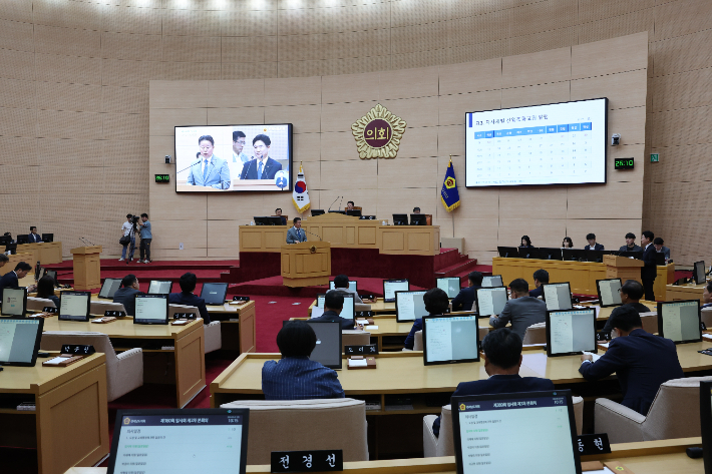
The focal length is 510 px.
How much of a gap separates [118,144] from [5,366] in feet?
39.1

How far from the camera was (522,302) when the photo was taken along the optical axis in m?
4.46

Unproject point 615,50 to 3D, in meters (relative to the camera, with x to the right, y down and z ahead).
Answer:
(5.33, -3.84, 10.45)

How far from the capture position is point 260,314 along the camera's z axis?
8.55m

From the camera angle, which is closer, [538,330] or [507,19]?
[538,330]

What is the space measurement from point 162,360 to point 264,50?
1091 centimetres

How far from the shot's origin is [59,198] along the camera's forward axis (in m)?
13.5

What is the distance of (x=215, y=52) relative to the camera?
14.1m

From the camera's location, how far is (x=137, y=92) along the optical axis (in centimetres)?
1398

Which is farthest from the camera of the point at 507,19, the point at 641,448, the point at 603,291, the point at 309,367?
the point at 507,19

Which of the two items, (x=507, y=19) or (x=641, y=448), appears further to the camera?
(x=507, y=19)

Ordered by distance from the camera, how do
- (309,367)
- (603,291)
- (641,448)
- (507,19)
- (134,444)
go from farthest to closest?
(507,19), (603,291), (309,367), (641,448), (134,444)

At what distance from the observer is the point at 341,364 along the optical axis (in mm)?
3240

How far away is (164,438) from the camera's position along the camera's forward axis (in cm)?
153

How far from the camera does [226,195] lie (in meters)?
13.6

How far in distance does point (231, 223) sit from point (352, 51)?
566 cm

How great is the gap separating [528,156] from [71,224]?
11.8m

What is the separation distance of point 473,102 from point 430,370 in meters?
10.2

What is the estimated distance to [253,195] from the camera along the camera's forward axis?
13602 mm

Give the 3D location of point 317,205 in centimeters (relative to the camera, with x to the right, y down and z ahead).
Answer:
(-103, -83, 1359)

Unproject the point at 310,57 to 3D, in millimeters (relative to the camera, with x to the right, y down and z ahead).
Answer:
(-1245, -4897, 13859)

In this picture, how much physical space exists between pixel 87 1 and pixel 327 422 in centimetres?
1514

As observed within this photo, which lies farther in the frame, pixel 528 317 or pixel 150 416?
pixel 528 317
